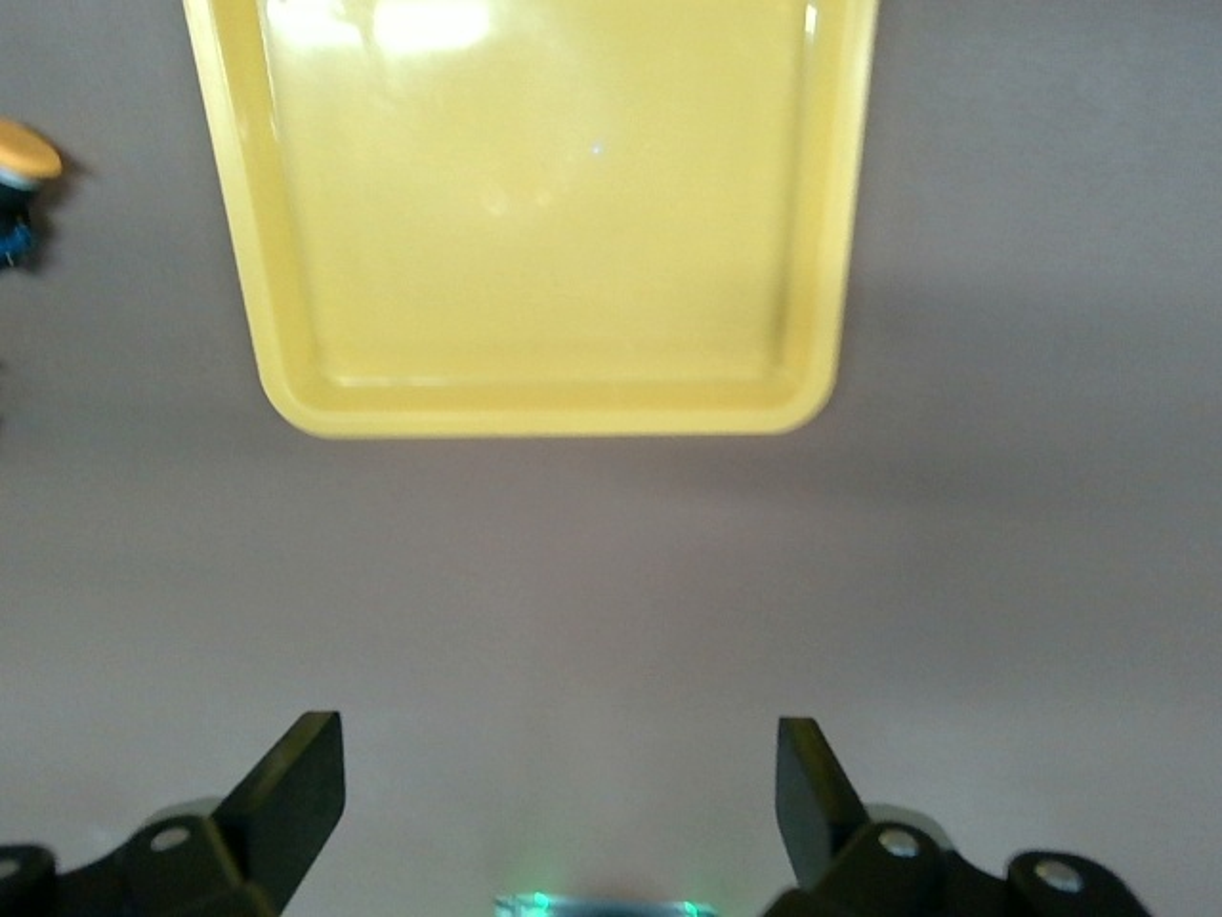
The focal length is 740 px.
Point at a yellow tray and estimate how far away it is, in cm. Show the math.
Position in the image: (545, 190)
Endpoints: (228, 219), (852, 219)
Size in the image = 852 - 228 = 624 px
True size: about 33.3 cm
Depth = focal length * true size / size in the image = 740 * 33.3 / 624 = 39.5 cm
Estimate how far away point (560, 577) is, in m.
0.513
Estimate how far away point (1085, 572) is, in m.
0.514
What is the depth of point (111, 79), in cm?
38.9
